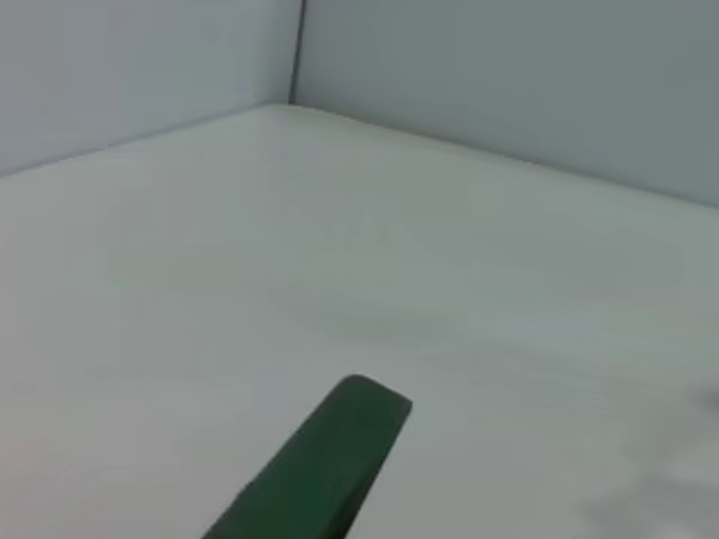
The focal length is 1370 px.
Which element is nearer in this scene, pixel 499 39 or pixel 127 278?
pixel 127 278

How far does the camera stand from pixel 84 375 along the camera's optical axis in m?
0.47

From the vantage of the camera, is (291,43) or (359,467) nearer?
(359,467)

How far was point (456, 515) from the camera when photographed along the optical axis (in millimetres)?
417

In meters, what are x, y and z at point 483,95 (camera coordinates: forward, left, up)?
(0.872, -0.079, 0.111)

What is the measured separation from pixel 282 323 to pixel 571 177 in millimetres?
358

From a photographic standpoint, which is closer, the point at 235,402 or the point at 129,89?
the point at 235,402

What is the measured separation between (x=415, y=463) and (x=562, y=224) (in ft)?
1.06

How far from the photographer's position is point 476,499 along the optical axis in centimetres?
42.8

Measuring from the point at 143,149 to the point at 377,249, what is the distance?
0.17 metres

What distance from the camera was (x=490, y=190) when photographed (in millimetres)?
792

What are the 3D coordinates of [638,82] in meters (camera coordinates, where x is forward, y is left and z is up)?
(0.832, -0.170, 0.114)

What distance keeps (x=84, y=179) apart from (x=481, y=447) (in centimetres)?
30.1

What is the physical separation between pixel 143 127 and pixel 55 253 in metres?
0.20

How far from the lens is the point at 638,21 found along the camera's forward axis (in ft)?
2.70

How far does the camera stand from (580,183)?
0.84m

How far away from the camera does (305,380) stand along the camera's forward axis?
495 millimetres

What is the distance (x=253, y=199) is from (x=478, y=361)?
0.20 m

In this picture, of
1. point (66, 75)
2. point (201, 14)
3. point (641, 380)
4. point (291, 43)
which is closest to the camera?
point (641, 380)

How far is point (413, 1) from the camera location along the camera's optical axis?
2.874ft

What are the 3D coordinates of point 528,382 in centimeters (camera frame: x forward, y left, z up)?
(52.4, -6.5, -4.3)

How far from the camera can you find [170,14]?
758 mm

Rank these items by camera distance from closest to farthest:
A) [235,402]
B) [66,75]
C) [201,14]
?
[235,402]
[66,75]
[201,14]
